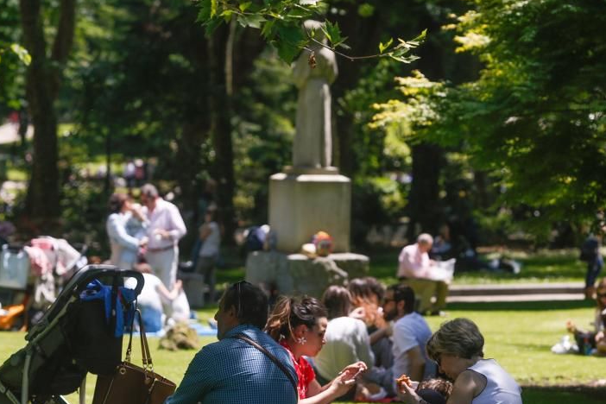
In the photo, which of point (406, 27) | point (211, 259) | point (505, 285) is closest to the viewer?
point (211, 259)

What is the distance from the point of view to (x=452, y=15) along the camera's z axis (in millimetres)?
16627

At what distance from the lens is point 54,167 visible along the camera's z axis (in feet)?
99.9

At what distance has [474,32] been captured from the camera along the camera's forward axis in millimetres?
15531

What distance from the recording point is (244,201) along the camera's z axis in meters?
41.3

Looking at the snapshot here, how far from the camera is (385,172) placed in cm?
4904

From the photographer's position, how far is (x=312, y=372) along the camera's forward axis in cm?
878

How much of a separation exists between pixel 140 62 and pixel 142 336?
2557cm

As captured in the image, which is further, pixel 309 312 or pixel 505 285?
pixel 505 285

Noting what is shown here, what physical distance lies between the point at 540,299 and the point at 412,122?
12455 millimetres

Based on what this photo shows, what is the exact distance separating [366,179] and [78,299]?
34534 mm

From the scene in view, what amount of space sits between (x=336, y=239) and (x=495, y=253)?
54.0 feet

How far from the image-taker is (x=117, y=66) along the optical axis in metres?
33.7

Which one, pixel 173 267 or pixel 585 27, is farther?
pixel 173 267

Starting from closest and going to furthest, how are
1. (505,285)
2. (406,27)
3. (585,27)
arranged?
1. (585,27)
2. (505,285)
3. (406,27)

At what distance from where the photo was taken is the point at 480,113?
1340 centimetres

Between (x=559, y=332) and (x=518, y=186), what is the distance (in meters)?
7.61

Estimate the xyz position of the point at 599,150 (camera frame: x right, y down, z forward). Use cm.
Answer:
(322, -56, 1380)

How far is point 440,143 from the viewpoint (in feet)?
50.5

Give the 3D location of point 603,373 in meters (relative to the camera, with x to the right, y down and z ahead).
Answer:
(3.92, 2.23, 16.54)

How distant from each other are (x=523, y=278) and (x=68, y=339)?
73.8 ft

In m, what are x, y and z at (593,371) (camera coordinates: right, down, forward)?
(3.82, 2.23, 16.69)

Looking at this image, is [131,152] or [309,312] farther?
[131,152]
